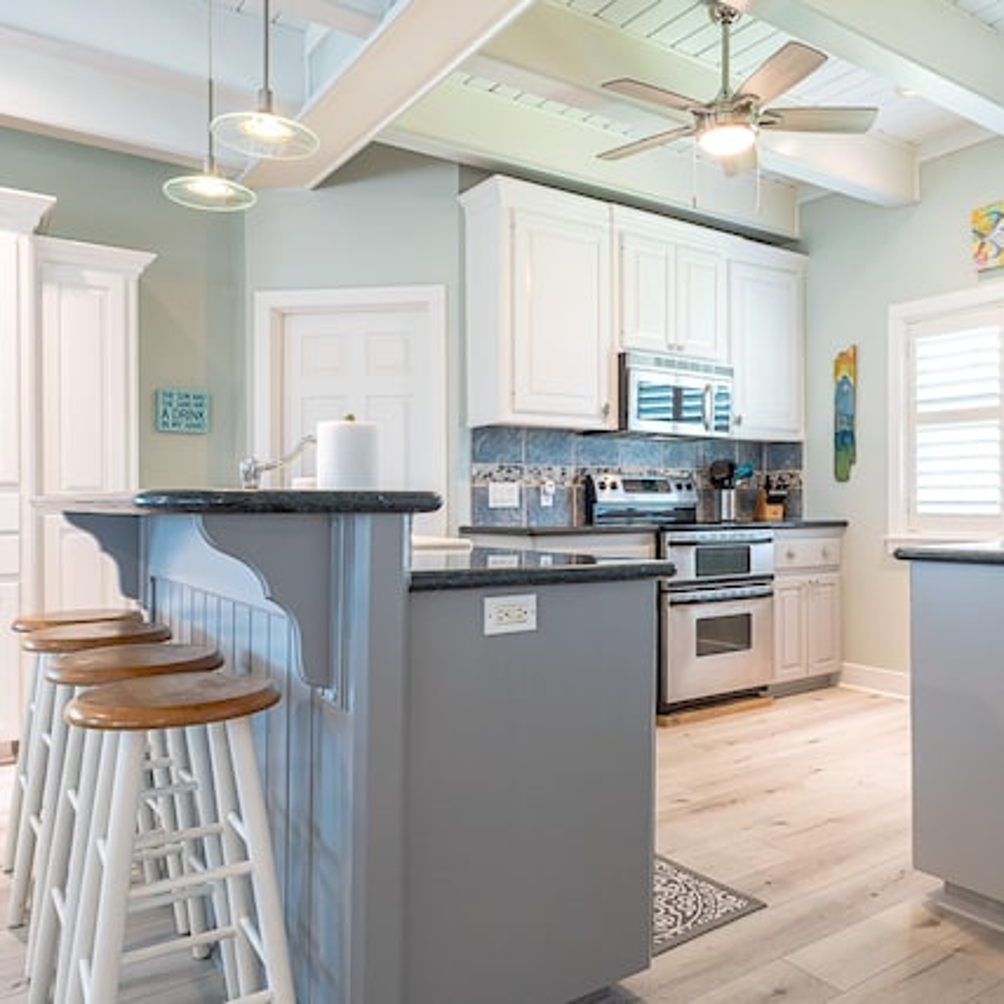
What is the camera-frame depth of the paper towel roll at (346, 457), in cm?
202.0
